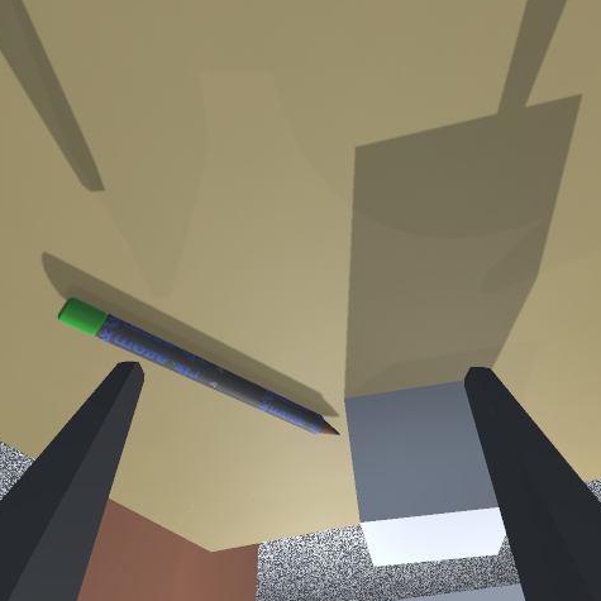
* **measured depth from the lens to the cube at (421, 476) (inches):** 5.2
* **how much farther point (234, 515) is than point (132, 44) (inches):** 6.4
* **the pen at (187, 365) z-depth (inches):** 5.5
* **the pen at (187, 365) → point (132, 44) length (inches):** 3.8
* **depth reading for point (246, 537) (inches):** 10.7
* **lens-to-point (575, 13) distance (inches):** 3.2
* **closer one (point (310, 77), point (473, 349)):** point (310, 77)
